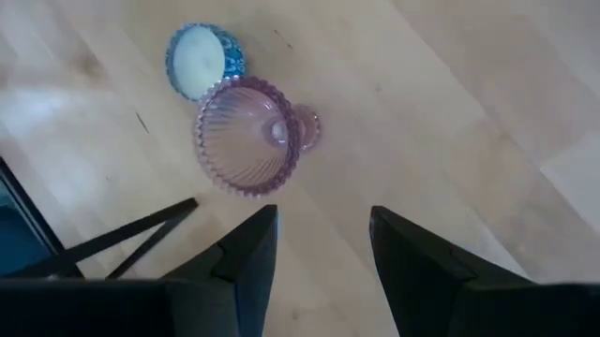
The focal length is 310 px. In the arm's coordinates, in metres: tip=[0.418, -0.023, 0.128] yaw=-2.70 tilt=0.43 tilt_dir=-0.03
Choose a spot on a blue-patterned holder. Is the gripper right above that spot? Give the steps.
Blue-patterned holder: at (232, 48)
Spot straight below the gripper: (379, 164)
Gap right in the picture ≈ -0.110 m
Gap up in the picture ≈ 0.087 m
Picture right, in the arm's axes = (cos(yaw), sin(yaw)) = (cos(-2.70), sin(-2.70)) = (-0.904, -0.427)
Picture up, in the arm's axes = (-sin(yaw), cos(yaw)) = (0.427, -0.904)
Move = gap right × picture right + gap up × picture up = -0.110 × (-0.904, -0.427) + 0.087 × (0.427, -0.904) = (0.137, -0.032) m
Goal = tip + move = (0.418, -0.023) + (0.137, -0.032) = (0.555, -0.055) m
Length of the move = √(0.137² + (-0.032)²) = 0.141 m
Lined up (within 0.02 m)? 0.141 ≥ 0.02, so no
